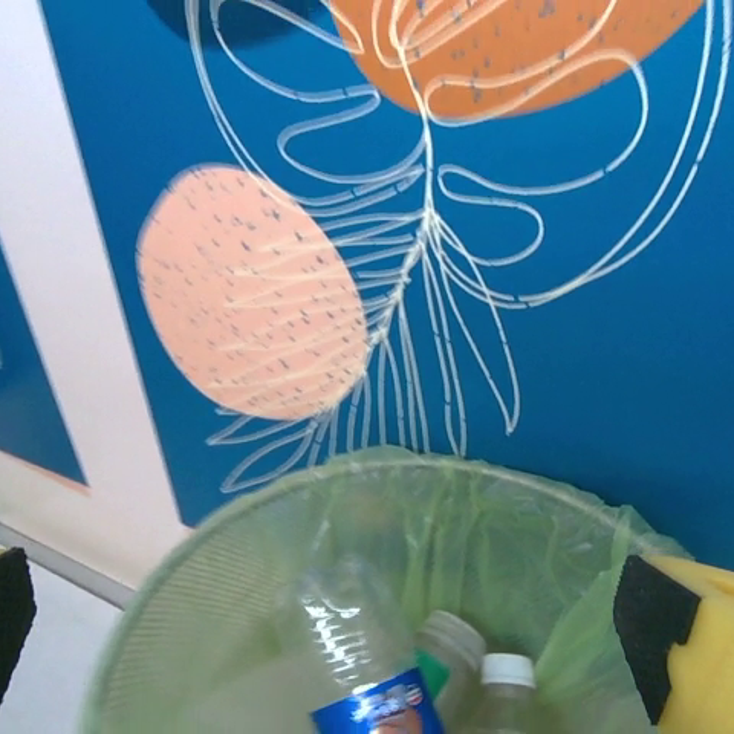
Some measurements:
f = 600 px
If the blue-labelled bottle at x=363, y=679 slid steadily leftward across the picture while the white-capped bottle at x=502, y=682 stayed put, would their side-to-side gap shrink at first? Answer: no
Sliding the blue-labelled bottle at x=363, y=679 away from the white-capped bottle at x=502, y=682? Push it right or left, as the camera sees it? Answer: left
